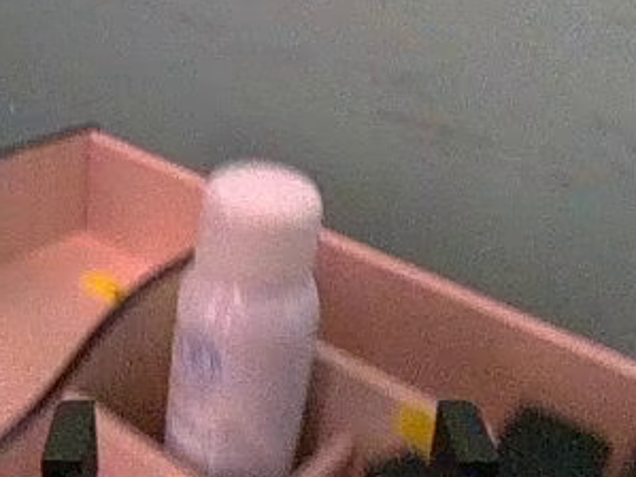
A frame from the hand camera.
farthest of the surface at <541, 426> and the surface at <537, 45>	The surface at <537, 45>
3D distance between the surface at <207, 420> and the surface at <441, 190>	191 mm
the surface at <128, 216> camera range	401 mm
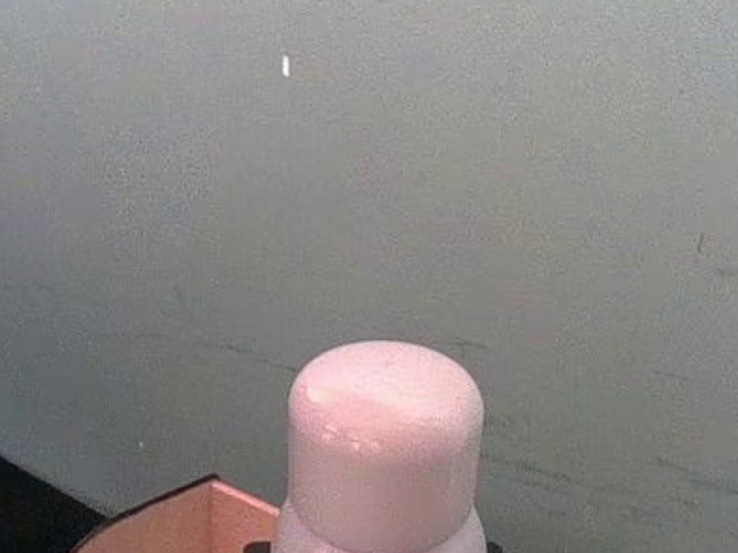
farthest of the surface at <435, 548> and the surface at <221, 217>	The surface at <221, 217>
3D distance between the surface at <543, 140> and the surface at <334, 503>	272 mm
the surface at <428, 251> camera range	401 mm
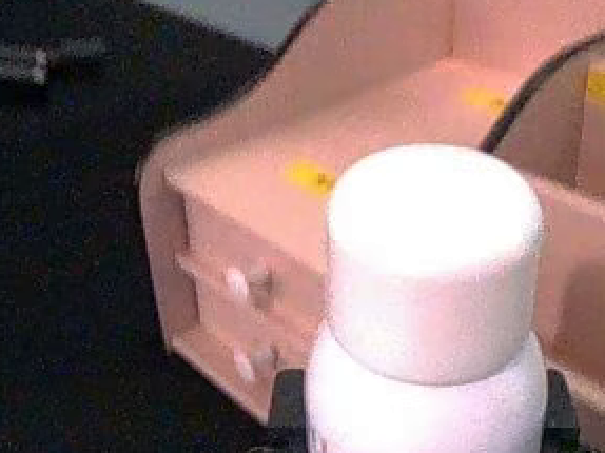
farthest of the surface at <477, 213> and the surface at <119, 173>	The surface at <119, 173>
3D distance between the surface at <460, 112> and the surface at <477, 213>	251 mm
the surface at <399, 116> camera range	361 mm
